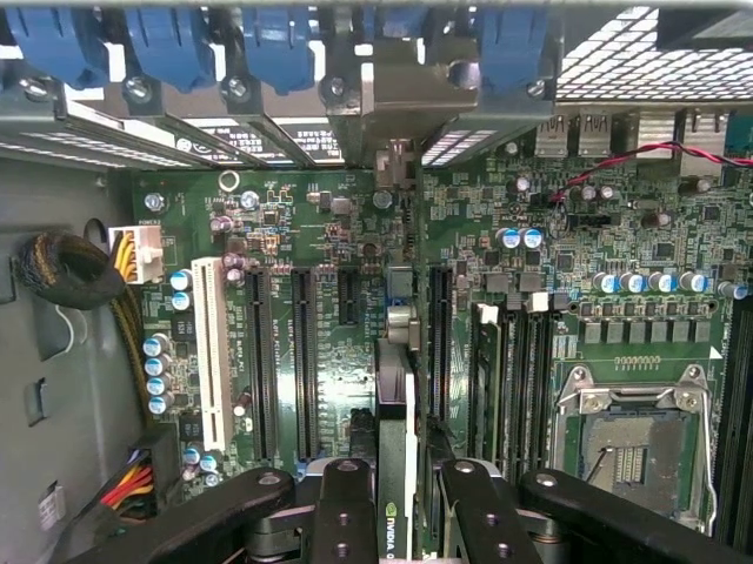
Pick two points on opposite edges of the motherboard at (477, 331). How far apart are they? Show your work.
Physical size ≈ 27.4 cm
Edge pixels: (143, 309), (728, 348)
Size in the image = √((728 - 143)² + (348 - 309)²) = 586 px
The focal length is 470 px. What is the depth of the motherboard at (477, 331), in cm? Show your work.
Depth = focal length × physical size / size in the image = 470 × 27.4 / 586 = 22.0 cm
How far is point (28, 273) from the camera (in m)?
0.143
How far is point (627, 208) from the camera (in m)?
0.206
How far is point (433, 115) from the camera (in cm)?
10.0
